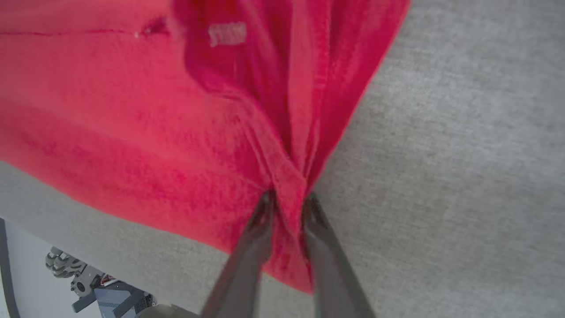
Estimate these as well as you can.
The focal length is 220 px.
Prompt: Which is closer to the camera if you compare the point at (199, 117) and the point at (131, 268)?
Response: the point at (199, 117)

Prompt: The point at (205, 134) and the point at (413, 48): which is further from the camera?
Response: the point at (205, 134)

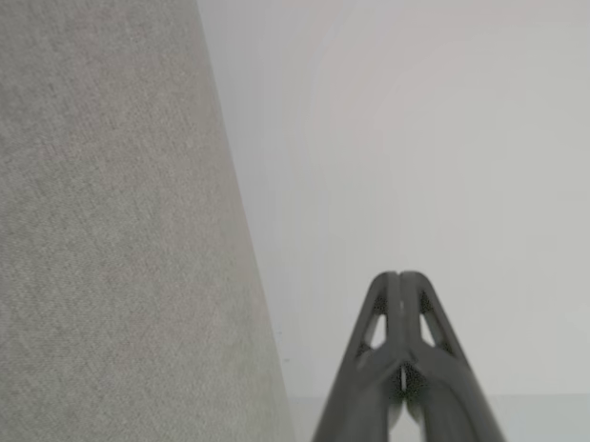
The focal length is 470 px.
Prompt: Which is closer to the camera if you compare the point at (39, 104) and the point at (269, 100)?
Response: the point at (39, 104)

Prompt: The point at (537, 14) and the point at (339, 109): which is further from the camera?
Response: the point at (339, 109)

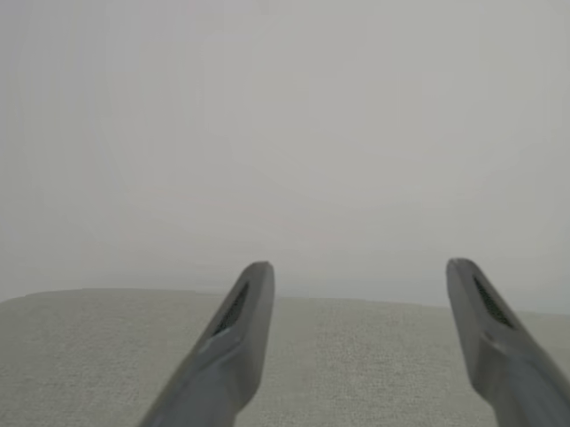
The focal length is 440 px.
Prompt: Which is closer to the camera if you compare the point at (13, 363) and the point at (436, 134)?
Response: the point at (13, 363)

